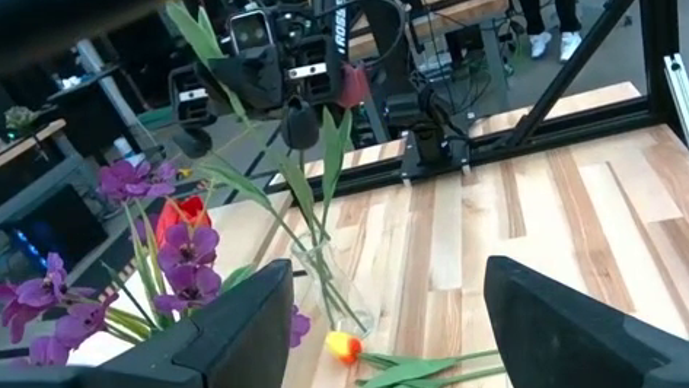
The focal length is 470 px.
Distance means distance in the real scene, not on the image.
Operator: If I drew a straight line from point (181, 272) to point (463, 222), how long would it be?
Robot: around 508 mm
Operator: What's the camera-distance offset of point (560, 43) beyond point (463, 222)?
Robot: around 2331 mm
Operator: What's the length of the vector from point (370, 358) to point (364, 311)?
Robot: around 85 mm
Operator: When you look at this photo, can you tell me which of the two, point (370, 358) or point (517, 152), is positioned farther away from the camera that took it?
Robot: point (517, 152)
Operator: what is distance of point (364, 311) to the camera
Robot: around 616 mm
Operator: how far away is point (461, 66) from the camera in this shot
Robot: around 3087 mm
